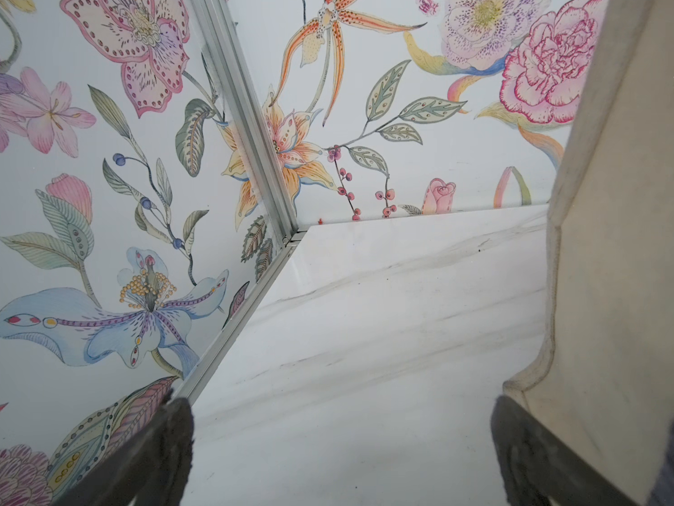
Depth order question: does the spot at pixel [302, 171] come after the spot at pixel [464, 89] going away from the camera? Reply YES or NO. YES
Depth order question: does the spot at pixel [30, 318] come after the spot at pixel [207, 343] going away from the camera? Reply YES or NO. NO
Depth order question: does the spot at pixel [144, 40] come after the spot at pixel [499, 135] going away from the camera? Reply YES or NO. NO
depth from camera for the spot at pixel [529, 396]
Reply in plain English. About 20.8 cm.
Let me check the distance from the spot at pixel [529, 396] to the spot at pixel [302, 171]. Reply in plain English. About 43.9 cm apart.
